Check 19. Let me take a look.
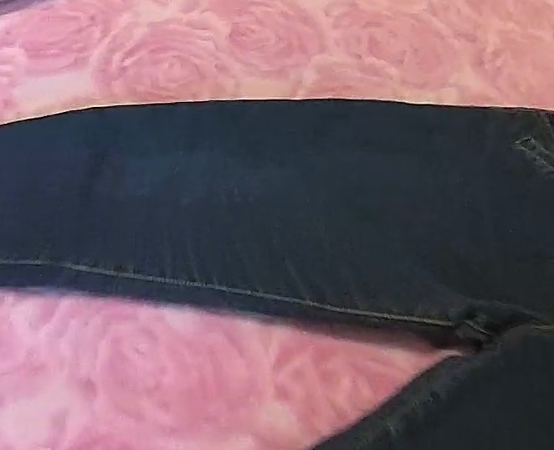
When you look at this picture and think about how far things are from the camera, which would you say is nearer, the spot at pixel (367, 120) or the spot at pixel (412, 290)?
spot at pixel (412, 290)

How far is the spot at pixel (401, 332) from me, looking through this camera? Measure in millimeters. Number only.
426

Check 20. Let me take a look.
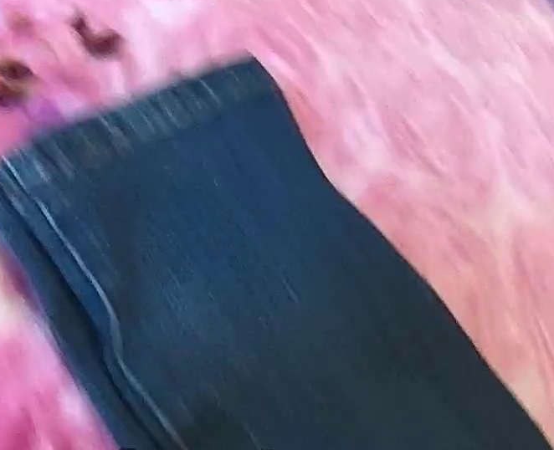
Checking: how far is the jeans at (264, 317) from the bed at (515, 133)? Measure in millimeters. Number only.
309

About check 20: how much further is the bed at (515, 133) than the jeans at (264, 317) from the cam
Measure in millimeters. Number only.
220

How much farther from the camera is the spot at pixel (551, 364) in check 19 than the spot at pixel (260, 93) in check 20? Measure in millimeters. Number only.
117

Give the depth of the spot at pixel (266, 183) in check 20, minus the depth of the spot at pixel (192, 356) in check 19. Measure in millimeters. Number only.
-151

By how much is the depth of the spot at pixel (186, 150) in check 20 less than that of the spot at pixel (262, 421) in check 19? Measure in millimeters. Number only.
142

